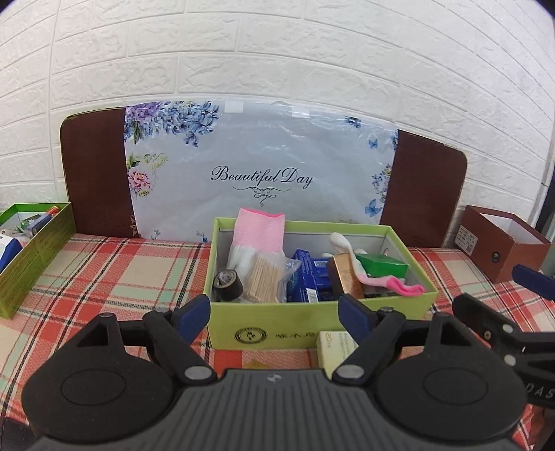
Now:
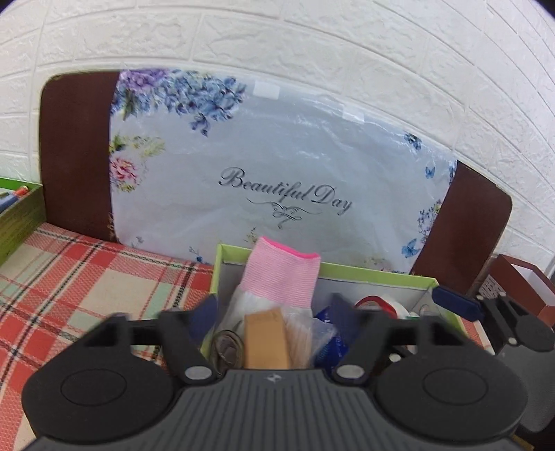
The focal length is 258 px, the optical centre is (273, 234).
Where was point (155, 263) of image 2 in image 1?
[172, 247]
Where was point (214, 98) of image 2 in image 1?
[198, 119]
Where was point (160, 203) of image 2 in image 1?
[170, 200]
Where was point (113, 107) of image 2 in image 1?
[125, 135]
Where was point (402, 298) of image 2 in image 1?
[364, 245]
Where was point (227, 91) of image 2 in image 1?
[206, 112]
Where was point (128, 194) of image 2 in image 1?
[145, 198]
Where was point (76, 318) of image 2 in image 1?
[116, 290]
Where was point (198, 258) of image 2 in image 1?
[204, 239]
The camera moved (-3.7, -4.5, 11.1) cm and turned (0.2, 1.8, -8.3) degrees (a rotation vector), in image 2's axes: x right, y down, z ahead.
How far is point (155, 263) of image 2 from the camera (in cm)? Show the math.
In image 1: (172, 247)
Lens distortion: too large to triangulate
Depth: about 34.1 cm
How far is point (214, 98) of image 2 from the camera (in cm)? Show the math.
In image 1: (198, 119)
Lens distortion: too large to triangulate
Depth: about 26.5 cm
